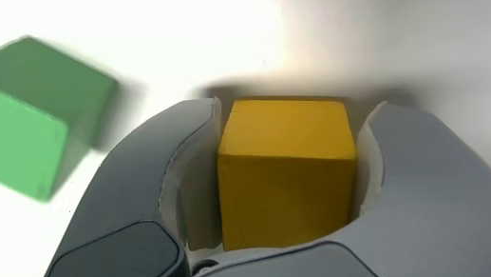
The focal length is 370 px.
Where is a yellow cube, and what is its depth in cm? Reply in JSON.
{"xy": [286, 152], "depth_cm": 10.8}
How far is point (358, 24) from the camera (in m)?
0.129
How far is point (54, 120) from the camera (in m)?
0.121
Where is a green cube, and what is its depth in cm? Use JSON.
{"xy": [28, 105], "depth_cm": 12.0}
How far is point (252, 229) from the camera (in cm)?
11.9
